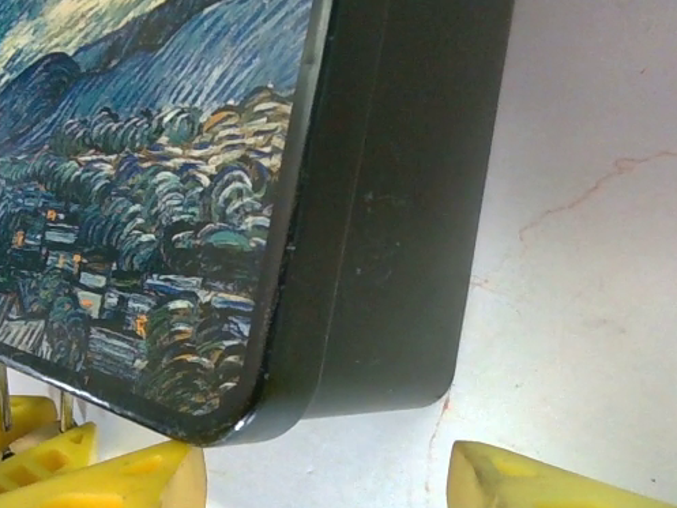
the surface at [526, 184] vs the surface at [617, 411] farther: The surface at [526, 184]
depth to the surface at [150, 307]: 4 in
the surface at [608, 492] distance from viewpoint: 3 in
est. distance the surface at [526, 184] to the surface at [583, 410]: 2 in
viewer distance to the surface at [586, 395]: 5 in
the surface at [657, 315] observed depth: 5 in
